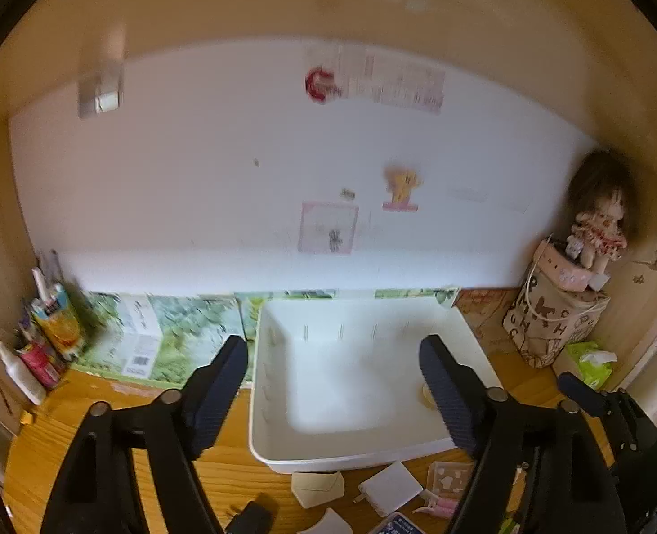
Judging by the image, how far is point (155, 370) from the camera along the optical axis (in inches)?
14.39

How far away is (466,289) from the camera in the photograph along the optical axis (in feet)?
1.48

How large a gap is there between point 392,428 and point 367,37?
0.49 metres

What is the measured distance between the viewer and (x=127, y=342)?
39.8 centimetres

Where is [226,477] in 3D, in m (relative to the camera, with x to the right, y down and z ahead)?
(-0.127, 0.260, 0.252)

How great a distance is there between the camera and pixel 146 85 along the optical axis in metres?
0.22

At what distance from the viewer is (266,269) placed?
1.249 feet

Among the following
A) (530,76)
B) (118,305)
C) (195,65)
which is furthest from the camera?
(118,305)

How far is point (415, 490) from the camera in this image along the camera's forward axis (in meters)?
0.23

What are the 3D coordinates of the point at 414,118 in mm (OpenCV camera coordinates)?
(104, -181, 288)

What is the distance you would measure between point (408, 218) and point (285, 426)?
32.9cm

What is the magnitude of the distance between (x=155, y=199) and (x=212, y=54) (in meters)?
0.20

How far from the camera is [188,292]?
1.262ft

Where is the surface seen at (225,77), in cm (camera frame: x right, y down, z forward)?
(-11.4, -21.0, 23.7)

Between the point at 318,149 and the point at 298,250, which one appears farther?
the point at 298,250

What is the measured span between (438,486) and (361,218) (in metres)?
0.38

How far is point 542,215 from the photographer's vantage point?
38.7 centimetres

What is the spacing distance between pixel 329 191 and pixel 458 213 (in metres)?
0.19

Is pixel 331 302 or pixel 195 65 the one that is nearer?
pixel 195 65

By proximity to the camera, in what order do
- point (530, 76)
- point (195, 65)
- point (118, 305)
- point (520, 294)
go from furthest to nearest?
point (520, 294), point (118, 305), point (530, 76), point (195, 65)

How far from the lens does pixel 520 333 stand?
1.492 ft

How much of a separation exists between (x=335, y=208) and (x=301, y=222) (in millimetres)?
46

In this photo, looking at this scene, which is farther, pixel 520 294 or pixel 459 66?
pixel 520 294
